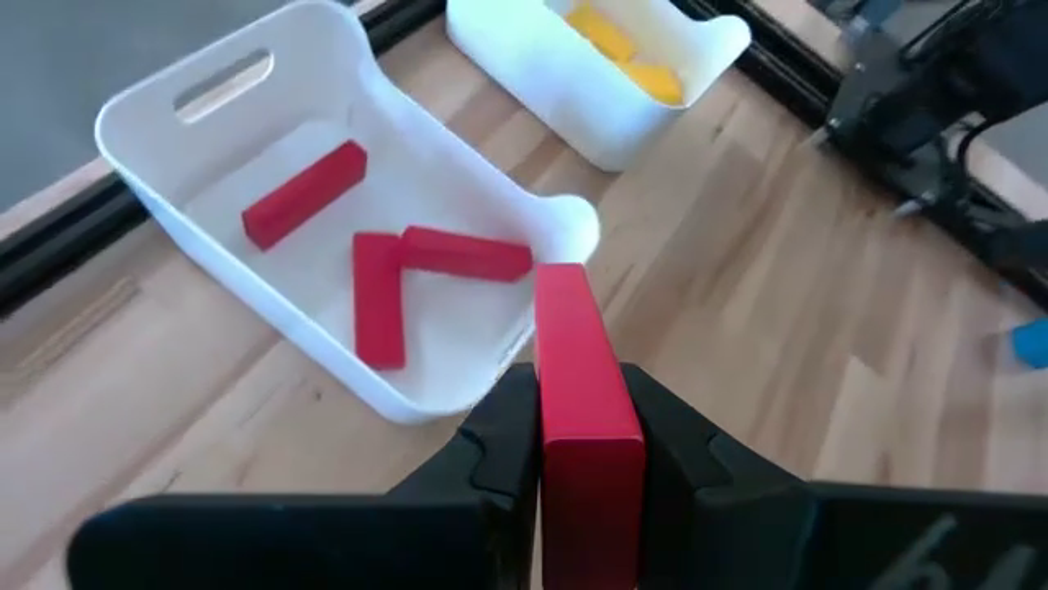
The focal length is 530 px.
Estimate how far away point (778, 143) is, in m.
0.478
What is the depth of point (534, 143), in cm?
38.6
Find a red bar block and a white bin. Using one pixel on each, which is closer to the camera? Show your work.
Red bar block: at (591, 425), depth ≈ 7.6 cm
White bin: at (202, 163), depth ≈ 27.7 cm
Depths: 7.6 < 27.7
Closer to the camera: red bar block
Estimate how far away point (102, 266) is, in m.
0.265
